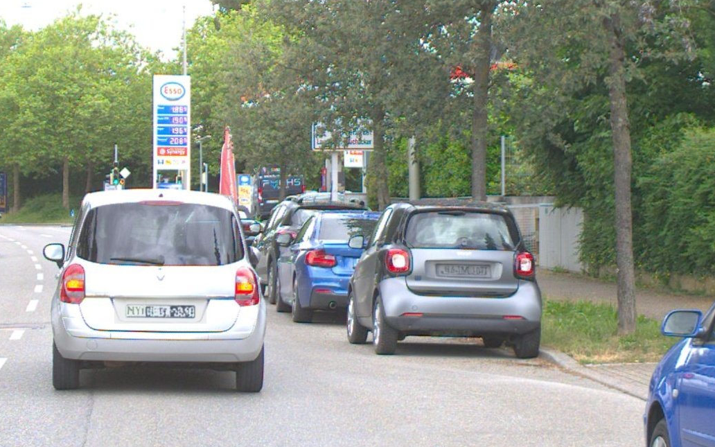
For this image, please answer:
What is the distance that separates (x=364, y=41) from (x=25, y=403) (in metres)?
25.0

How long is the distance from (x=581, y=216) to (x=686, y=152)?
947 cm

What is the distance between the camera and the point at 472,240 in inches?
922

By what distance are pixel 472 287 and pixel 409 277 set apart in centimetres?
63

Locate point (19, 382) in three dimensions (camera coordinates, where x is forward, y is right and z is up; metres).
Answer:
(19.17, -2.74, -1.28)

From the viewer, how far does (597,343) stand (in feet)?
78.0

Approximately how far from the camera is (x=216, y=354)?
17.4 metres

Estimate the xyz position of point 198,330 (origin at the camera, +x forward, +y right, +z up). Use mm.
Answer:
(17388, -1165, -781)

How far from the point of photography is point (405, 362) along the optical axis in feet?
72.8

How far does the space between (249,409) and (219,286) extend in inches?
43.8

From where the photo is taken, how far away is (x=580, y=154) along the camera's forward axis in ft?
137

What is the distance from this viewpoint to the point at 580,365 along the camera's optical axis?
22473 millimetres

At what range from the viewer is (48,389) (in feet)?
60.0

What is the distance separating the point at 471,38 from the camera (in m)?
36.1

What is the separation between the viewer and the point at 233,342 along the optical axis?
17464 mm

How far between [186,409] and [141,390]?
156 cm

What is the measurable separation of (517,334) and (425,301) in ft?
4.10

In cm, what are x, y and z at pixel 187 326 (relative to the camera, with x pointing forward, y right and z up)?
(1738, -125, -75)
